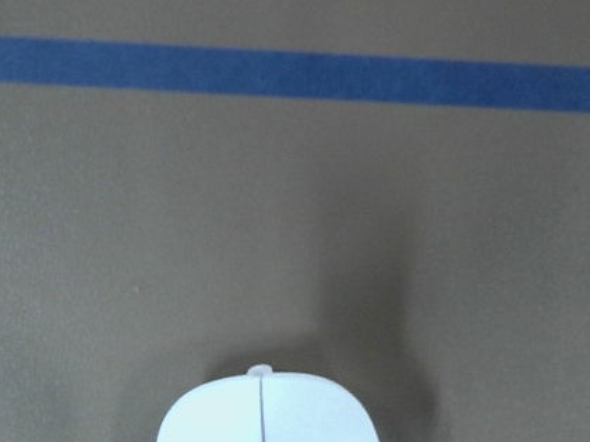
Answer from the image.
Camera-to-spot at <103, 149> range in centimetres? Tell me briefly. -> Approximately 15.9 cm.
How far does the camera sit from the spot at <534, 113> in centimetres? Tell me briefly. -> About 15.1 cm from the camera.
Please give distance of the spot at <534, 113> from the spot at <452, 127>. Answer in centimetres. Tell me briefly. -> Straight line: 1.9 cm.
What's the depth of the spot at <452, 127> in this frame in centimetres? Tell me briefly. -> Approximately 15.3 cm.
How far would I have to move to get from the spot at <151, 250> to the spot at <350, 209> in a straight line in centimetres? Tell me briefly. -> About 5.2 cm, straight-line.
Say the depth of the spot at <350, 209>. Answer in centimetres. Tell me briefly. -> Somewhere near 16.1 cm.
